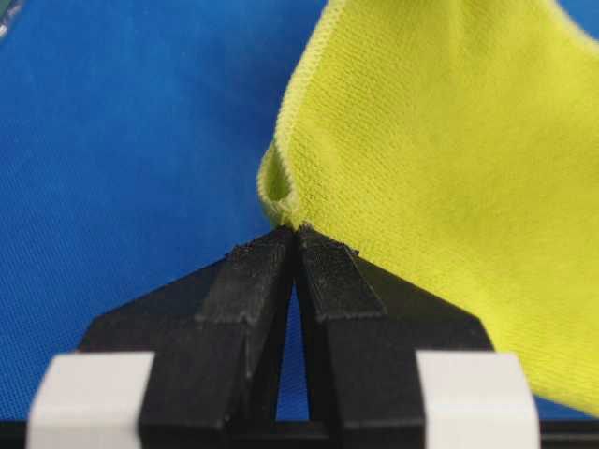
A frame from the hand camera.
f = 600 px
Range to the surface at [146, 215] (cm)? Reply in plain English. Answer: The camera is separated from the surface at [146, 215] by 22.6 centimetres.
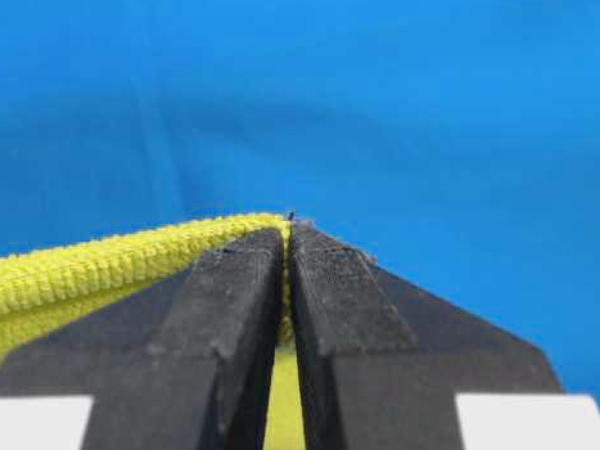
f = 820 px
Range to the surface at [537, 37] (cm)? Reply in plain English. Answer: The camera is separated from the surface at [537, 37] by 37.4 centimetres.
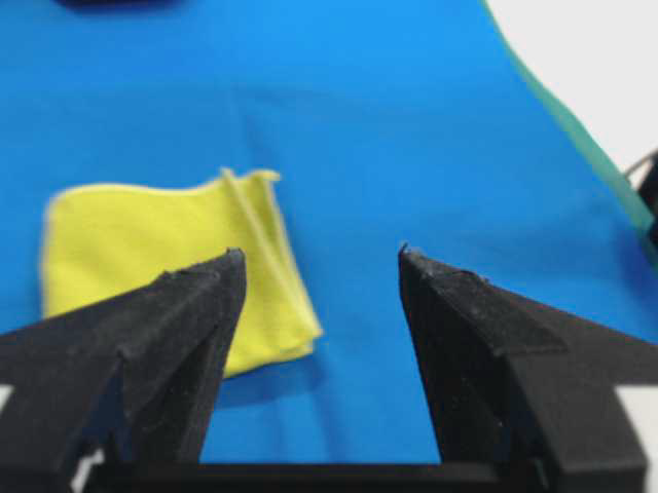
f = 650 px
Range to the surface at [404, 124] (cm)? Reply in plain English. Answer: The camera is separated from the surface at [404, 124] by 51.8 centimetres.
